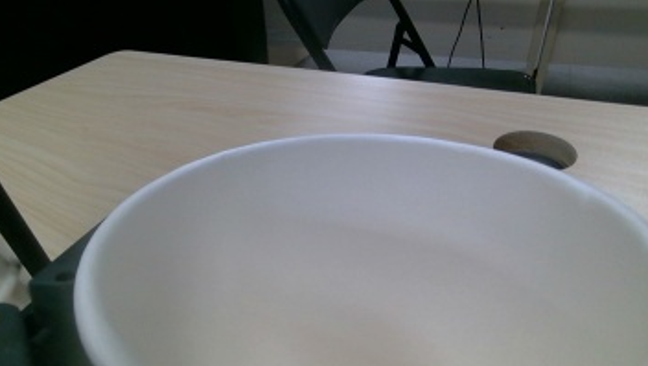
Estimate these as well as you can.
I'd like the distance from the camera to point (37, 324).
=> About 59 mm.
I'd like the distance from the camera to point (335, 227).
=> About 97 mm.
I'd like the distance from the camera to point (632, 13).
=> About 1202 mm.
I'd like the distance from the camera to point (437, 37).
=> About 1467 mm.
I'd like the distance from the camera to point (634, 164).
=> About 249 mm.
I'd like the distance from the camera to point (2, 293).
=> About 104 mm.
